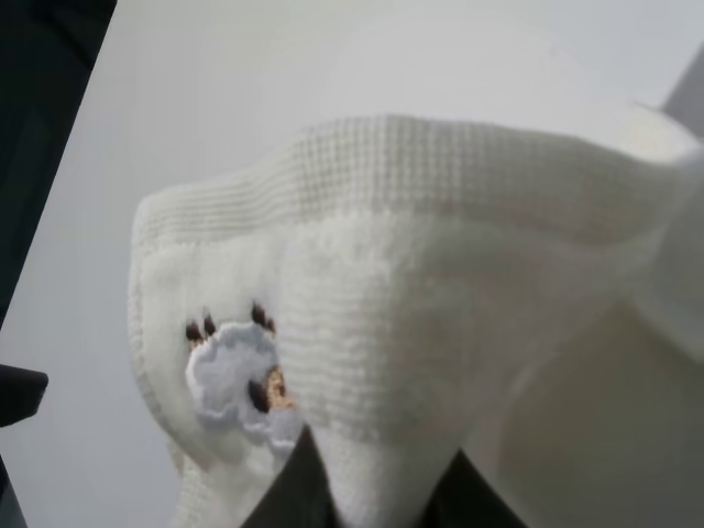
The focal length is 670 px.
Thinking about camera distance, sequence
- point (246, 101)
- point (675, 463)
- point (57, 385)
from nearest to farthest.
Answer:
1. point (675, 463)
2. point (246, 101)
3. point (57, 385)

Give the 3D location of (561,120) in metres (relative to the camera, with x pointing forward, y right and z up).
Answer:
(0.228, 0.070, 0.049)

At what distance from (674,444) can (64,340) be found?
38.7 centimetres

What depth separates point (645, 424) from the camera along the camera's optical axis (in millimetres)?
202

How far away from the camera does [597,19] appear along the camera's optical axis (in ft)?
0.73

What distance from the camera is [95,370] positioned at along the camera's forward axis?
0.42 m

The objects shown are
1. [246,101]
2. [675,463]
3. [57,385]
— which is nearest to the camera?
[675,463]

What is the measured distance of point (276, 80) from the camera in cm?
33.0

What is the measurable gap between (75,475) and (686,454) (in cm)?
36.8

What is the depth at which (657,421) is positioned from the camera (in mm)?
200

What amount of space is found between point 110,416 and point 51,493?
0.09m

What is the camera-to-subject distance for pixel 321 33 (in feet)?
1.02

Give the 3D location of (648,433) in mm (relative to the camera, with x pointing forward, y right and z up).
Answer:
(202, 87, -50)

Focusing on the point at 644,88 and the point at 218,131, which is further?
the point at 218,131

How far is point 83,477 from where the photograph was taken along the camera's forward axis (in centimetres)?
42.3

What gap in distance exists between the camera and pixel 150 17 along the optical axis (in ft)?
1.36

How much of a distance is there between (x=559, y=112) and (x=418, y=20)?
0.256 ft

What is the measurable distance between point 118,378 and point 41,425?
10.5 cm

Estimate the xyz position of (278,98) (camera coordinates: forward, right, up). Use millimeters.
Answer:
(328, -37, 82)

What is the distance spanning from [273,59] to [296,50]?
0.02 meters

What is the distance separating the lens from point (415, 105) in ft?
0.89

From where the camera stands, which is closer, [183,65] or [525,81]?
[525,81]

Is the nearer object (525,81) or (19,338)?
(525,81)
